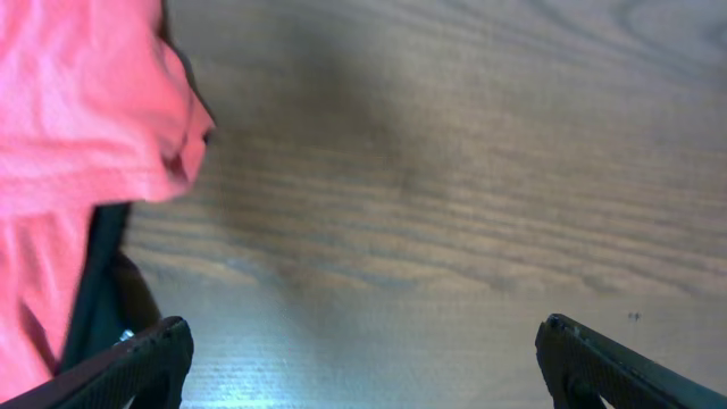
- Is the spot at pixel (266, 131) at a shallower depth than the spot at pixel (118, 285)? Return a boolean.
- false
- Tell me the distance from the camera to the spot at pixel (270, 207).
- 23.9 cm
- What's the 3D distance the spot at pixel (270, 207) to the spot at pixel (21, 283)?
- 12.7 cm
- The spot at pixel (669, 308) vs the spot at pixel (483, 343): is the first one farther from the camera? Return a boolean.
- true
